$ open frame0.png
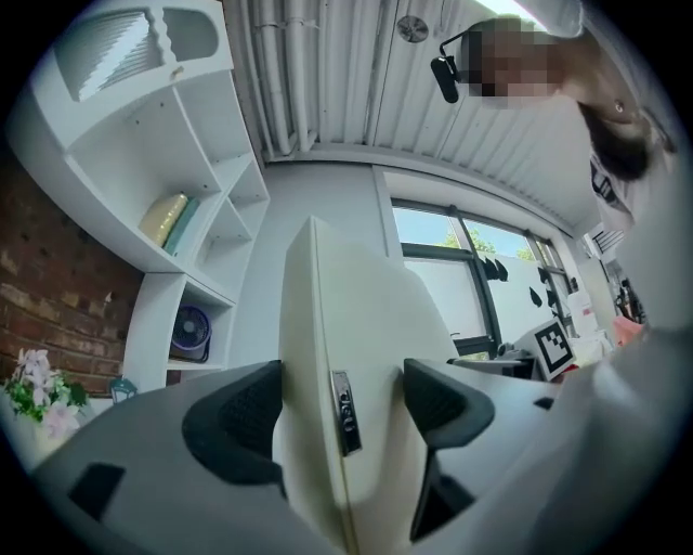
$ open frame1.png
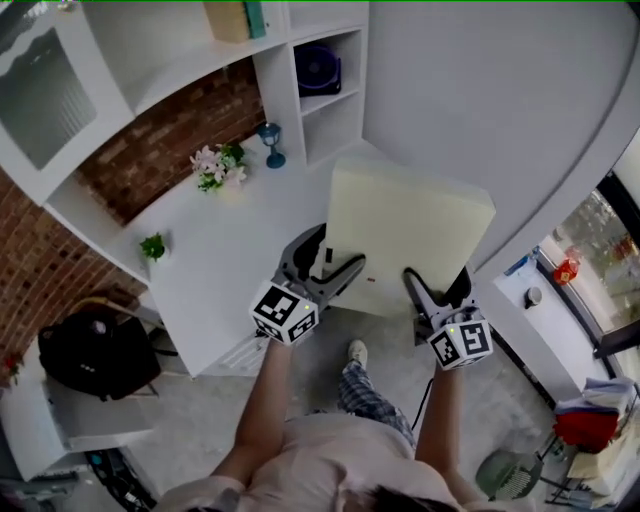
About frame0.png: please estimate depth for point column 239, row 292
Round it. 25 in
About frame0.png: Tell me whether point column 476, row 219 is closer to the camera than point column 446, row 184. No
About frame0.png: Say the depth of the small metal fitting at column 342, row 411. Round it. 2 in
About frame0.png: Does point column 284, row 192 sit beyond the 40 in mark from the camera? Yes
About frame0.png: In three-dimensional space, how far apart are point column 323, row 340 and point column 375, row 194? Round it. 59 in
